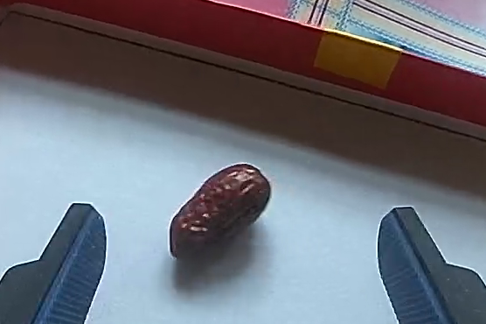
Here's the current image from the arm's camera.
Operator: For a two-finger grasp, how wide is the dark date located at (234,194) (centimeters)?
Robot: That'd be about 1.6 centimeters.
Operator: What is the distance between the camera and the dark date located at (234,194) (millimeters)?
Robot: The dark date located at (234,194) sits about 144 millimeters away.
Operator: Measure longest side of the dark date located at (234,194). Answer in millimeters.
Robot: Estimated 31 millimeters.
